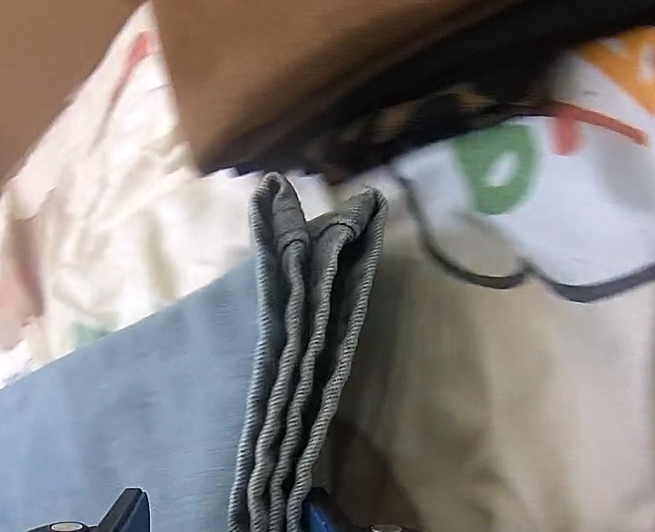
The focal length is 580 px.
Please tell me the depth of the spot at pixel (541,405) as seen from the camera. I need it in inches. 5.9 inches or so.
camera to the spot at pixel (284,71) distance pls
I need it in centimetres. I'd estimate 18.5 centimetres.
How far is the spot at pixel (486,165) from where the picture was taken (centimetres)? Roughly 18.2 centimetres.
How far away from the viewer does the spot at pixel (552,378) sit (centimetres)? Close to 14.9 centimetres.
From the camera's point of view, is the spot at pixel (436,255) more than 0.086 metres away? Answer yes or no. yes
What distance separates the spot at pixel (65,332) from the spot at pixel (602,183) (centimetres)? Approximately 35.8 centimetres.
